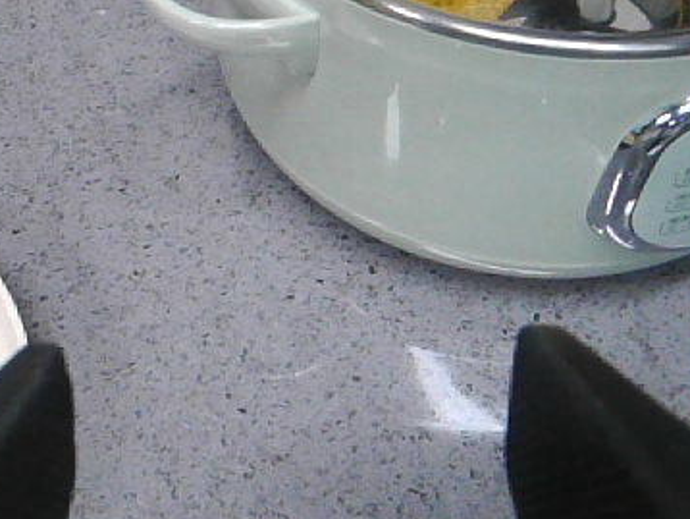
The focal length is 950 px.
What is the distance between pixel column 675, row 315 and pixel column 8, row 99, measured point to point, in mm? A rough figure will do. 287 mm
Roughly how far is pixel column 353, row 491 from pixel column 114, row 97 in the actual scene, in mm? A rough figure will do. 199 mm
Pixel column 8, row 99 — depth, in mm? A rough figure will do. 410 mm
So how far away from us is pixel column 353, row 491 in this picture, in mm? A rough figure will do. 325 mm
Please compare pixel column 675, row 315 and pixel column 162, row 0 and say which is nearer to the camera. pixel column 162, row 0
